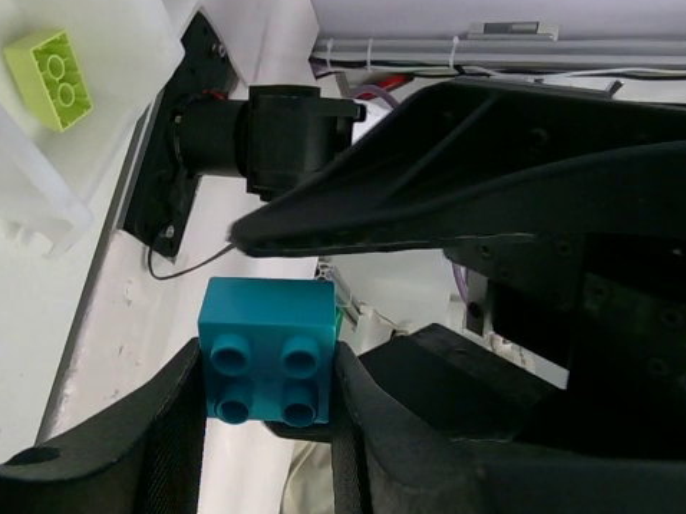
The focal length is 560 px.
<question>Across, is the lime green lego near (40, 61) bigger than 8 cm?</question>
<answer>no</answer>
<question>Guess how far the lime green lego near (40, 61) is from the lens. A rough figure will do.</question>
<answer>30 cm</answer>
